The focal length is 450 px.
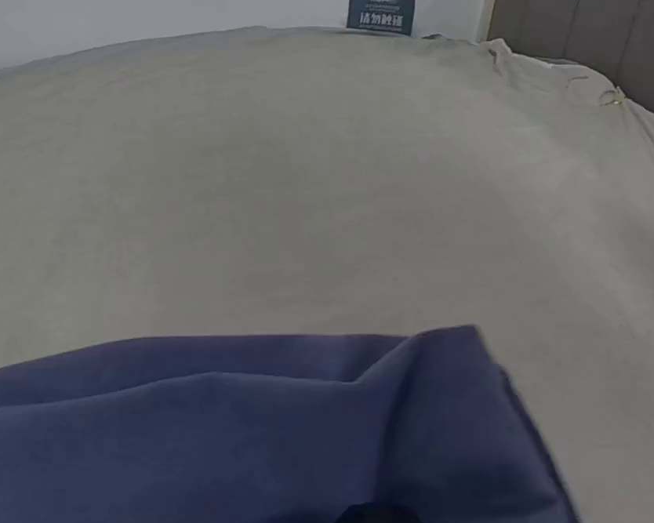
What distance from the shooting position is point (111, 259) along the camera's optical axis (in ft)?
0.745

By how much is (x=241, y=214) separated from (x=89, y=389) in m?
0.143

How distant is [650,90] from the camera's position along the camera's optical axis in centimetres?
58.0

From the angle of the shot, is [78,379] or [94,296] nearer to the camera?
[78,379]

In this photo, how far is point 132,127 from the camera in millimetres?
371

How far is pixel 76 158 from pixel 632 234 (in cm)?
44.8

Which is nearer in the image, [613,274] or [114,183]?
[613,274]

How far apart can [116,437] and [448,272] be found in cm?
18.3

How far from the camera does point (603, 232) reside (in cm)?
29.5

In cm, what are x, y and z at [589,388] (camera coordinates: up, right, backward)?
(-5.9, 12.4, -18.0)

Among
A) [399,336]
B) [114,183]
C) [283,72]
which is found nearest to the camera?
[399,336]

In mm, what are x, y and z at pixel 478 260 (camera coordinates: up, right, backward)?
(2, 89, -251)

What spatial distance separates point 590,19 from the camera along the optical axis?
0.686m

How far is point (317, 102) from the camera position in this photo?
1.468 feet

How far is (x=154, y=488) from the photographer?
0.124 meters

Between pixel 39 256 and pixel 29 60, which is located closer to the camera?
pixel 39 256

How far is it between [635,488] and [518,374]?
2.98 inches

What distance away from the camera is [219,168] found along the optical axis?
0.314 m

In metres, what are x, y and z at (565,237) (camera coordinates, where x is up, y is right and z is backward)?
(0.020, 0.166, -0.281)

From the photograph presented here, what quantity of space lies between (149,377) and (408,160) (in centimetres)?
26.4

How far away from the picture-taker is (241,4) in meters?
0.952

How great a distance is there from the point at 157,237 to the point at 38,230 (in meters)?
0.085

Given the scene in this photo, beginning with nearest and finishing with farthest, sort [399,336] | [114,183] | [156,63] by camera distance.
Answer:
[399,336] < [114,183] < [156,63]
